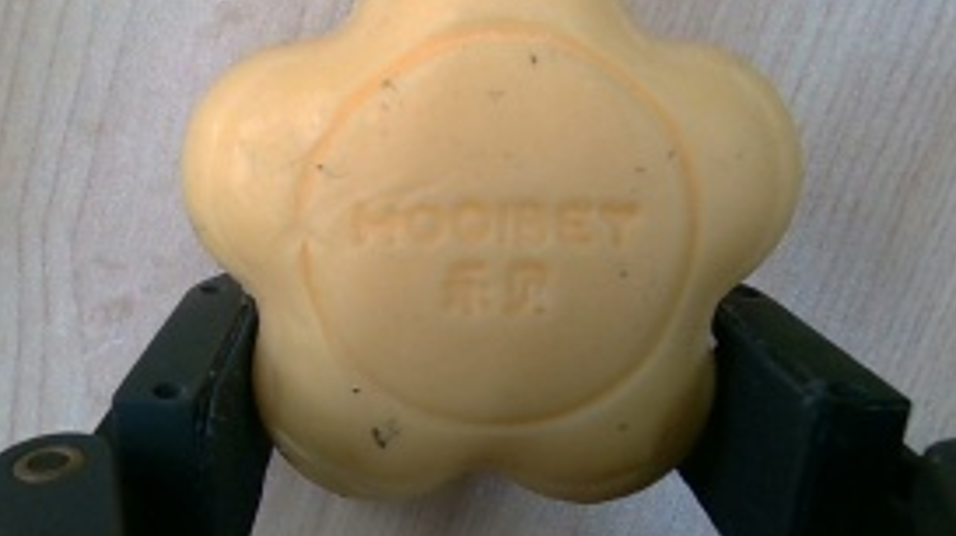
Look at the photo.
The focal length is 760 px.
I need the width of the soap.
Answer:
2.1 inches
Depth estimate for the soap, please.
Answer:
2.5 inches
